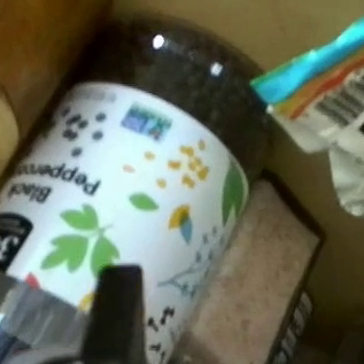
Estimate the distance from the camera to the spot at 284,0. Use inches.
around 8.8 in
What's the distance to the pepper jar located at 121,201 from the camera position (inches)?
around 8.8 in
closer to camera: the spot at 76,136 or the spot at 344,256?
the spot at 76,136
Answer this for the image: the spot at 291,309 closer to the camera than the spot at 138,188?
no
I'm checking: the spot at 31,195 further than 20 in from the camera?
no
